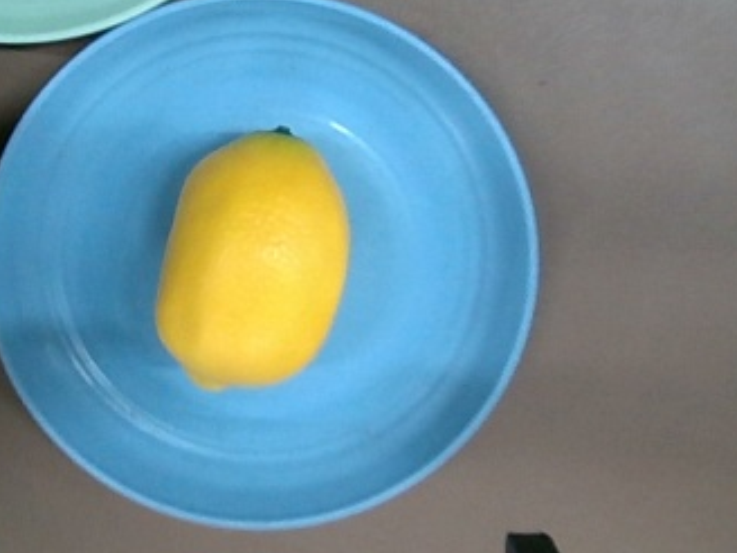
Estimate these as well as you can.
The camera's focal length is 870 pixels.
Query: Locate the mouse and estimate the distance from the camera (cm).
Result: not in view
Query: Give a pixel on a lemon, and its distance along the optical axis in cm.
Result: (x=252, y=255), 27.3 cm
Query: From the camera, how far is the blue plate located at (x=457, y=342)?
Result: around 34.0 cm
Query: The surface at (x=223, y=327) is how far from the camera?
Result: around 27.6 cm
